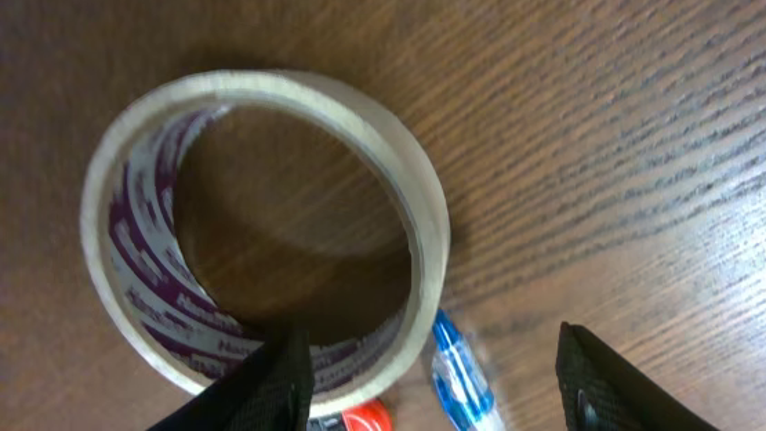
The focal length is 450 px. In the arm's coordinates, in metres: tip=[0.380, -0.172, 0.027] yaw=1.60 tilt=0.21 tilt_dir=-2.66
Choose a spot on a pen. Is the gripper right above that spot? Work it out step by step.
Pen: pixel (464, 394)
Going straight down, the gripper lands at: (442, 314)
Error right in the picture ~ 0.006 m
Error up in the picture ~ -0.034 m
Picture right, in the arm's axes = (cos(yaw), sin(yaw)) = (cos(1.60), sin(1.60)) = (-0.029, 1.000)
Picture up, in the arm's axes = (-sin(yaw), cos(yaw)) = (-1.000, -0.029)
Move = error right * picture right + error up * picture up = 0.006 * (-0.029, 1.000) + (-0.034) * (-1.000, -0.029) = (0.034, 0.007) m
New position = tip + move = (0.380, -0.172) + (0.034, 0.007) = (0.414, -0.165) m
Length of the move = sqrt(0.034**2 + 0.007**2) = 0.035 m
Lined up (within 0.02 m)? 0.035 >= 0.02, so no
